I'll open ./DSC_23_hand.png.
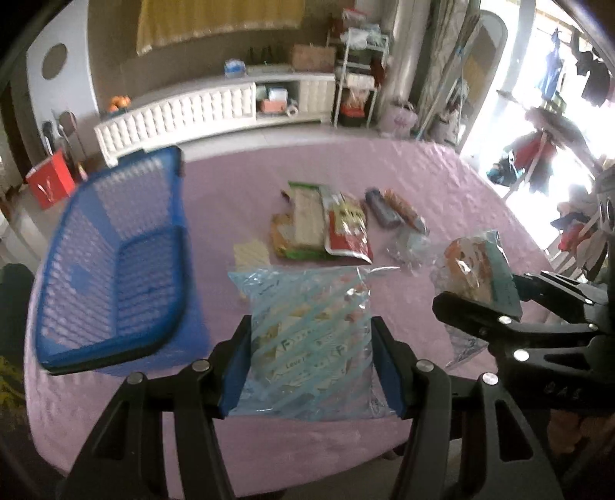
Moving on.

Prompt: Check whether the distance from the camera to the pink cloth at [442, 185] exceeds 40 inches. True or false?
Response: false

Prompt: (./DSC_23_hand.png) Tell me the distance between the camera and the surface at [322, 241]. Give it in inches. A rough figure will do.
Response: 12 inches

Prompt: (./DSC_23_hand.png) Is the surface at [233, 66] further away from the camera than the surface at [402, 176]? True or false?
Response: true

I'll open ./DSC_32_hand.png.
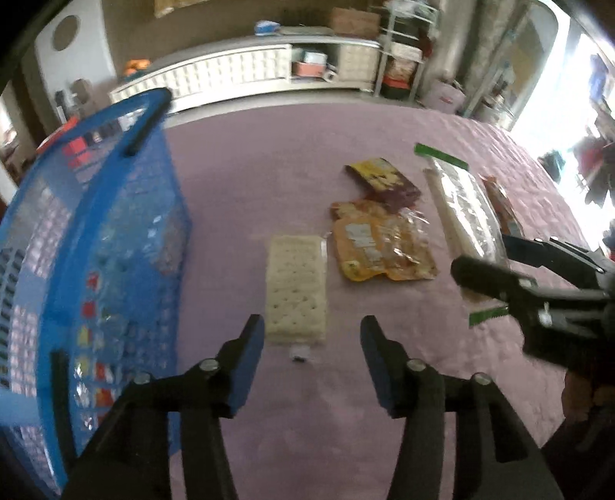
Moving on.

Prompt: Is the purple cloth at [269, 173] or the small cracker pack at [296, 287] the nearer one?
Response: the small cracker pack

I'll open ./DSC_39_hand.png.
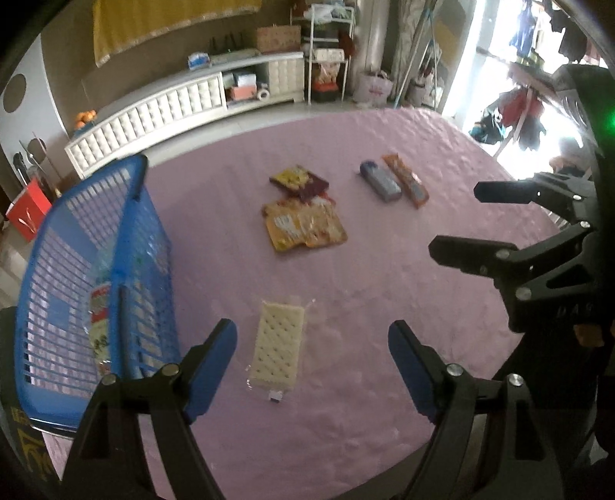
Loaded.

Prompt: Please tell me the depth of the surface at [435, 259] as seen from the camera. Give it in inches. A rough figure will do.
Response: 5 inches

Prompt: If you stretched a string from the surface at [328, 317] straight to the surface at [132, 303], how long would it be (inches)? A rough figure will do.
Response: 7 inches

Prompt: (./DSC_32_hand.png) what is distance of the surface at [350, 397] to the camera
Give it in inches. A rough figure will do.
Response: 5 inches

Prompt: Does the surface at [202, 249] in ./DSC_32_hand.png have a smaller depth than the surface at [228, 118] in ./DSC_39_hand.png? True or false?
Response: true

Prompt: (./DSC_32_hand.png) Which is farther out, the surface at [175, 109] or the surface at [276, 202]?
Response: the surface at [175, 109]

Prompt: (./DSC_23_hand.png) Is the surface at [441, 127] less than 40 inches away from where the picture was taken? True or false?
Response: false

